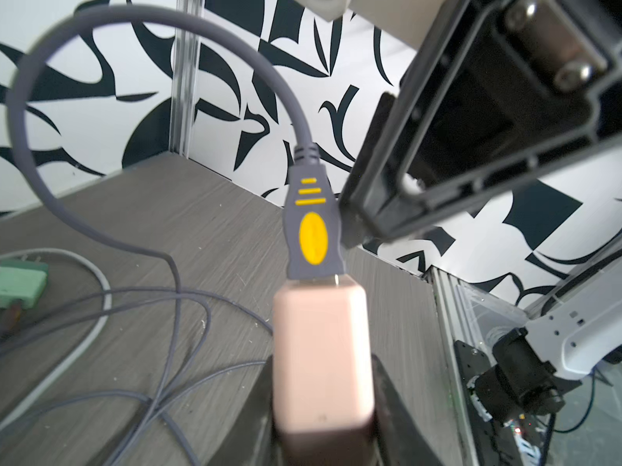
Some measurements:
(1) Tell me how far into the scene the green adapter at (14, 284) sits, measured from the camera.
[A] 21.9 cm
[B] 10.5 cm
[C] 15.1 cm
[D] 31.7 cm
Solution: [D] 31.7 cm
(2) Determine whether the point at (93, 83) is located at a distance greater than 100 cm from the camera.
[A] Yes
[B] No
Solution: [B] No
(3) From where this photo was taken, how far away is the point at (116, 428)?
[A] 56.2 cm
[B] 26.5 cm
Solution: [B] 26.5 cm
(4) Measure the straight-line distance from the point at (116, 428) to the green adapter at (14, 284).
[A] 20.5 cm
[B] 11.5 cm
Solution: [A] 20.5 cm
